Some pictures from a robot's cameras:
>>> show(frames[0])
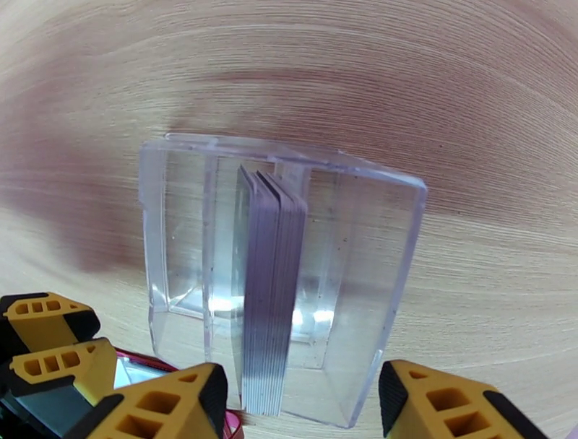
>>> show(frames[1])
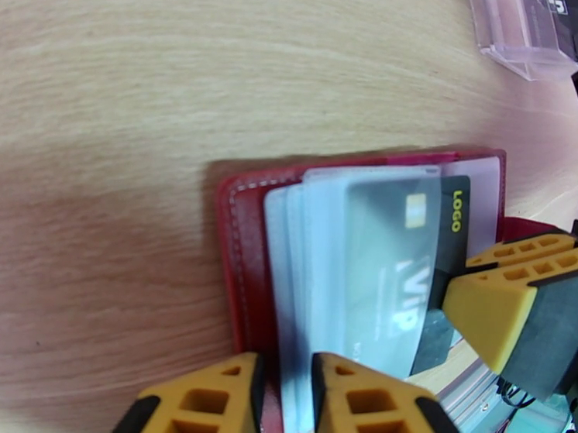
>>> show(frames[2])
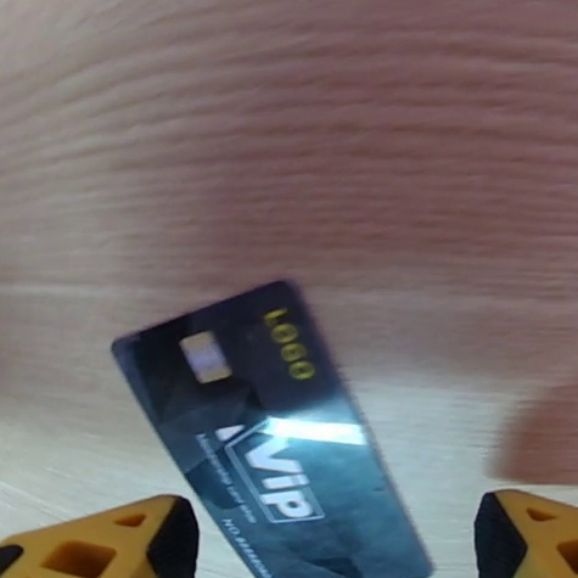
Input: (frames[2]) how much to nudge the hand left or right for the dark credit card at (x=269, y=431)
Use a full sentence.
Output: In the left-right direction, the dark credit card at (x=269, y=431) is displaced from the claw by 1.6 centimetres left.
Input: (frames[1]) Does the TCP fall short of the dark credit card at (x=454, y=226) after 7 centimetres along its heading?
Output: Nope
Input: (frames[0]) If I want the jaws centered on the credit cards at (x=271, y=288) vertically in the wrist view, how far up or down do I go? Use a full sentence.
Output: The gripper's vertical error to the credit cards at (x=271, y=288), expressed in its own frame, is 3.0 centimetres up.
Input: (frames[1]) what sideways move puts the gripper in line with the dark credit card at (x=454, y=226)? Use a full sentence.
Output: The side-to-side move that centers the gripper on the dark credit card at (x=454, y=226) is 6.2 centimetres right.
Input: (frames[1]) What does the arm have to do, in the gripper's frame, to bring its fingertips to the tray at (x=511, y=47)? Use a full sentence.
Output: The move that takes the tool tip to the tray at (x=511, y=47), in its own frame, is 12.9 centimetres right, 10.3 centimetres up and 9.9 centimetres forward.
